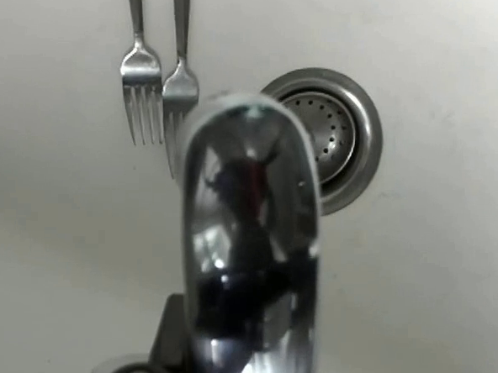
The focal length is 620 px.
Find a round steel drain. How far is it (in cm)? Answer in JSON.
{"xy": [331, 103], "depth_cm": 47.3}
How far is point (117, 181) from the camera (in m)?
0.449
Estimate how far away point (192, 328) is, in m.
0.132
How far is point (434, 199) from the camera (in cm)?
50.4
